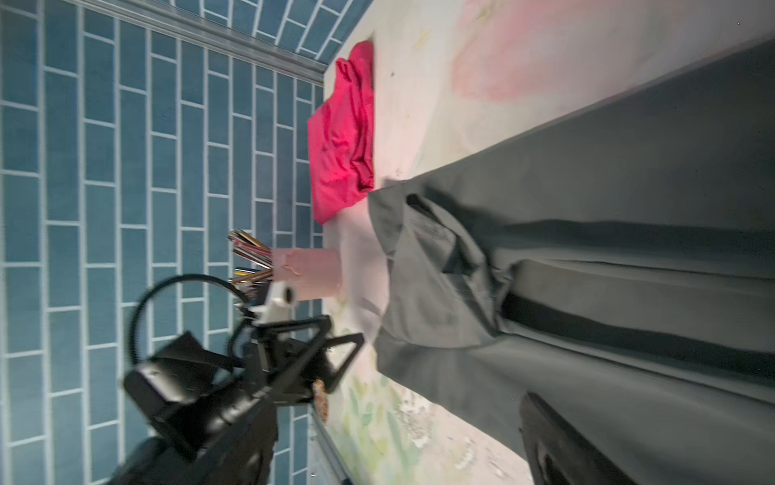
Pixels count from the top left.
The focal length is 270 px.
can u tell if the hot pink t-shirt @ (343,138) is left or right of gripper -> left
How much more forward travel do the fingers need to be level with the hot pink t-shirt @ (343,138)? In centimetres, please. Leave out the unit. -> 39.1
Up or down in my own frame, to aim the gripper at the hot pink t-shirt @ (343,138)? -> up
